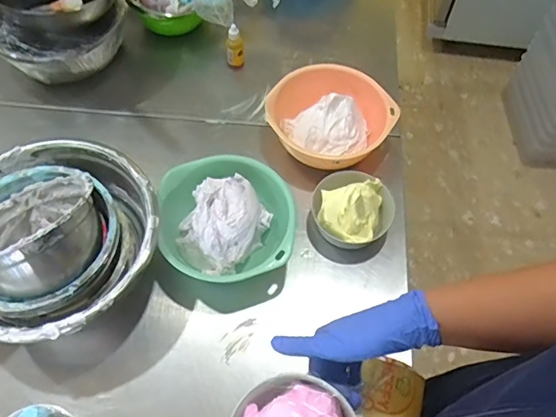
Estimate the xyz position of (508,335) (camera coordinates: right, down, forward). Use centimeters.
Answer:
(19.4, 10.6, 40.9)

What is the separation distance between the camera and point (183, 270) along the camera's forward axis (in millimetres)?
613

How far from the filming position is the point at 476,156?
1.703m

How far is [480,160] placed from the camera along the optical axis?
1.694 metres

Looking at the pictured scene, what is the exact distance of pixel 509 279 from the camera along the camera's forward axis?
0.420m

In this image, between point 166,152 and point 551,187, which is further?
point 551,187

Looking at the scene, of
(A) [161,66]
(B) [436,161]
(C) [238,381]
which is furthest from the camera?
(B) [436,161]

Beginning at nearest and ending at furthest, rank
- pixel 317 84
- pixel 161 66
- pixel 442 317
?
pixel 442 317, pixel 317 84, pixel 161 66

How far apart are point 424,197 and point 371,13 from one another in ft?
2.540

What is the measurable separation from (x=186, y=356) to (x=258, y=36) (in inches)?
24.23

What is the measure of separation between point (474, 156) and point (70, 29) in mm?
1390

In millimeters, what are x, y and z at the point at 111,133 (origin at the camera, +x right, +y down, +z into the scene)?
(-288, -129, 842)

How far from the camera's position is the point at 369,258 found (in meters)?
0.701

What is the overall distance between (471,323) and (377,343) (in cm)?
8.2

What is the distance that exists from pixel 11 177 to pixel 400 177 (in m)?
0.563

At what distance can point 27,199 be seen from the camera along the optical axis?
0.636 m

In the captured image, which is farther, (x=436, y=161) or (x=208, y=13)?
(x=436, y=161)

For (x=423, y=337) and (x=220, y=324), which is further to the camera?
(x=220, y=324)

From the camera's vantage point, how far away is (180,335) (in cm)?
63.5

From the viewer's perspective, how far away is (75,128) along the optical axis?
84.9cm

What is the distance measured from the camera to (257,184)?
0.701 m

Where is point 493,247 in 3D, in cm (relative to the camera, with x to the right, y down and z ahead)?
(66.2, 11.9, 149.3)

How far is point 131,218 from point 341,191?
305mm
